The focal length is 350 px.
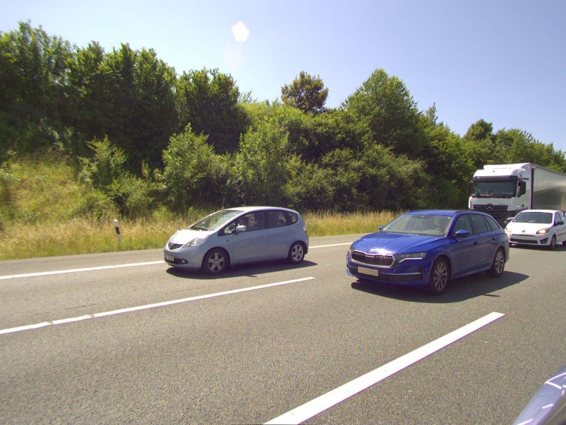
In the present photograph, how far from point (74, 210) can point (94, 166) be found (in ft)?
18.7

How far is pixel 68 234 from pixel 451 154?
38.4 m

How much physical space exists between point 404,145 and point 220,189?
23.0 meters

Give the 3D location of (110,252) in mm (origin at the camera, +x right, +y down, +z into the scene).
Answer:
(-5470, 1218, 11016)

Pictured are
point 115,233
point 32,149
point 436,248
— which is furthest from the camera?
point 32,149

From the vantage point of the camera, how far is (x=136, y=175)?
20552mm

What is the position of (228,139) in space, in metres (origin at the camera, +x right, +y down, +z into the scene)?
(-4.13, -5.32, 26.39)

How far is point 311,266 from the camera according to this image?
8892 millimetres

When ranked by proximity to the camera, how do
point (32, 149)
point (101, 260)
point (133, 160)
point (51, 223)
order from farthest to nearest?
point (133, 160) > point (32, 149) > point (51, 223) > point (101, 260)

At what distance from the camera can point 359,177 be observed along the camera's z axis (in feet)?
89.0

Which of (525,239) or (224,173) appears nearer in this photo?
(525,239)

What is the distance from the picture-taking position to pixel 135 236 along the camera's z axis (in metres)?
12.7

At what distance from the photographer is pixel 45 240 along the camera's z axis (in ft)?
36.3

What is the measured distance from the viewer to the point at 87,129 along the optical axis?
21.6m

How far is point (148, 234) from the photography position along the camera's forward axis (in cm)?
1350

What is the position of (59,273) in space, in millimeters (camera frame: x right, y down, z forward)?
(-4925, 1303, 7634)

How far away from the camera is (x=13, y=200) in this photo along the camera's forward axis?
47.8 feet

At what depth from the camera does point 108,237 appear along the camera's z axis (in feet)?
39.2

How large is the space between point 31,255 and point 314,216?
13.0 meters

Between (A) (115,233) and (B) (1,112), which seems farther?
(B) (1,112)

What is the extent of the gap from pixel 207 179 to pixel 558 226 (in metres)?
18.5

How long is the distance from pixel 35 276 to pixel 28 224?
808cm

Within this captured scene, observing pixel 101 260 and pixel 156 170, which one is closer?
pixel 101 260
